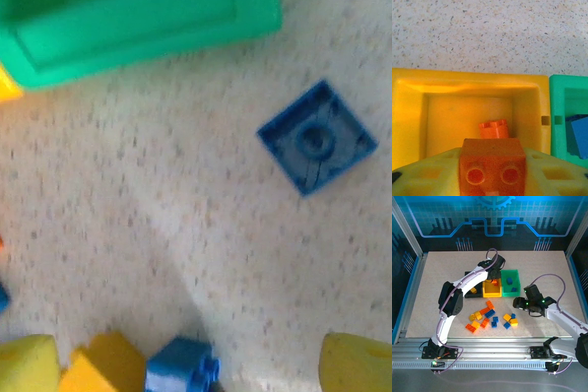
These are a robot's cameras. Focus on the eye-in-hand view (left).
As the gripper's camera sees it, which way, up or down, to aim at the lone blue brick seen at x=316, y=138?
It's up.

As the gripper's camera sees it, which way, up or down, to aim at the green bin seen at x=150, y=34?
It's up.

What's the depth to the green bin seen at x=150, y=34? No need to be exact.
Close to 154 mm.

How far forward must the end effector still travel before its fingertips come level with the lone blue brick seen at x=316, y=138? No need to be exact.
Roughly 76 mm ahead of the tips.

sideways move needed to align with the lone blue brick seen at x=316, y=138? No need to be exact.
It's 48 mm right.

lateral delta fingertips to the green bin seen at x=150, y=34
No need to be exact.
Roughly 14 mm left.

